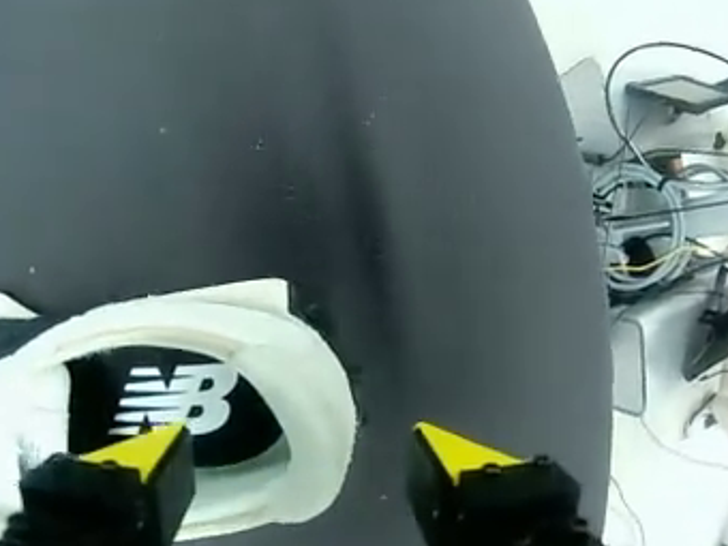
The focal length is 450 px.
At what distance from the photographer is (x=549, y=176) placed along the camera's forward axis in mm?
251

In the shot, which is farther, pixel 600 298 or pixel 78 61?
pixel 600 298

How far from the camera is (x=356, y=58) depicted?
0.23 meters

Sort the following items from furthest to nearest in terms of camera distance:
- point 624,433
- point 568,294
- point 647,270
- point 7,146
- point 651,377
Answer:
1. point 624,433
2. point 647,270
3. point 651,377
4. point 568,294
5. point 7,146

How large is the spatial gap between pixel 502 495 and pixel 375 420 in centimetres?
15.5

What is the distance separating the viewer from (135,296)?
197 millimetres

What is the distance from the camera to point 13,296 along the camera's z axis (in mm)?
182

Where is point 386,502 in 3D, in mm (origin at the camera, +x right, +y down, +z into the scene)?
(16, 124, 224)

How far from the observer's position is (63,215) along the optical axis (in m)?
0.19

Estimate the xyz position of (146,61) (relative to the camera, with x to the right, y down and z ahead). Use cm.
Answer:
(-11.2, -11.4, 20.1)

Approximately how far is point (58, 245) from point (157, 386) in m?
0.10

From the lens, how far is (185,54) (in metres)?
0.20

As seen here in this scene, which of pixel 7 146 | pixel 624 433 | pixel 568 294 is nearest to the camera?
pixel 7 146

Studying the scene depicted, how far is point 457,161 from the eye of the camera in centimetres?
23.7

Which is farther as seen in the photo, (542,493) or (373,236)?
(373,236)

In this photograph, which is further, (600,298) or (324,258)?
(600,298)

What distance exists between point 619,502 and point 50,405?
5.297ft

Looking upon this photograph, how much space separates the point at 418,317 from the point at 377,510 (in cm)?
10.8

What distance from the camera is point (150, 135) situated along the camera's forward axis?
7.91 inches

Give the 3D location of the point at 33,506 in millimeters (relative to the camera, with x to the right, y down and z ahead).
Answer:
(-60, 45, 59)

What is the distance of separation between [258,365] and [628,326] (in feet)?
3.01

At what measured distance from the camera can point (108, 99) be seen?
0.20m
